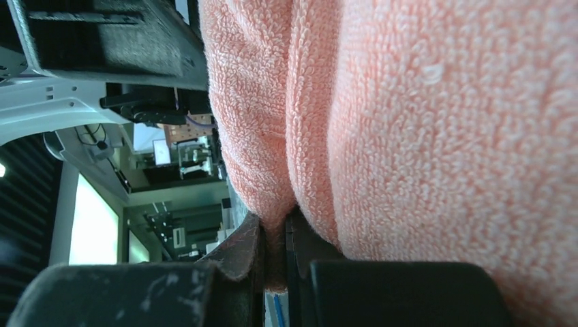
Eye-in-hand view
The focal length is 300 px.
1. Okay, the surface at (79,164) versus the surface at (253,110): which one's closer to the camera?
I'd say the surface at (253,110).
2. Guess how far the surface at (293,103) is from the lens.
0.09 meters, roughly.
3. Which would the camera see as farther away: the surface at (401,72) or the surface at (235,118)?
The surface at (235,118) sits farther back.
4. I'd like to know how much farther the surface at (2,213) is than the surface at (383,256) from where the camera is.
About 2.55 meters.
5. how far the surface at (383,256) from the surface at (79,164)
Somewhere around 0.86 meters.
